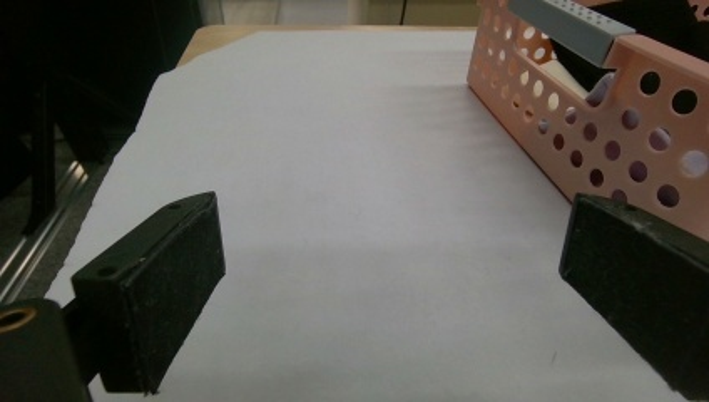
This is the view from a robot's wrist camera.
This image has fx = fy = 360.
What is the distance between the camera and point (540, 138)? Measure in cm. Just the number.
20.9
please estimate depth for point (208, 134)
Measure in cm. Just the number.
22.6
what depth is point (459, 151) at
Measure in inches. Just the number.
8.9
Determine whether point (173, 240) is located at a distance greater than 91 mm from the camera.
no
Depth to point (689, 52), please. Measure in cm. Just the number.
25.6
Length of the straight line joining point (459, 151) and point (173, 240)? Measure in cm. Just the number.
18.8
